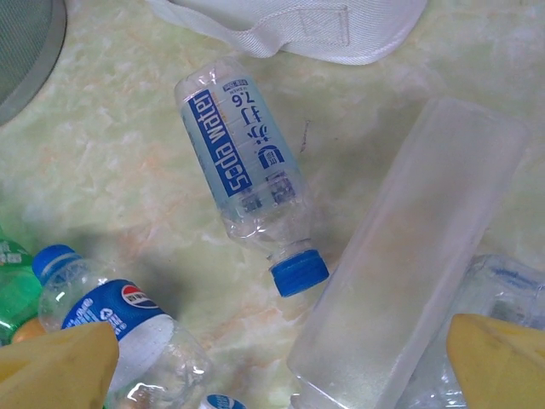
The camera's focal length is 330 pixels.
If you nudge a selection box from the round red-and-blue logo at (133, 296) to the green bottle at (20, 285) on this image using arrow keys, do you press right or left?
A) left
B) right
A
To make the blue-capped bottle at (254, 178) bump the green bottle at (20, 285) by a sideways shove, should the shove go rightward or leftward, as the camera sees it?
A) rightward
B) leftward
B
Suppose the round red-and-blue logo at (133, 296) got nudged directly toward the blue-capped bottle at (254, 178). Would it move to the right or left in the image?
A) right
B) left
A
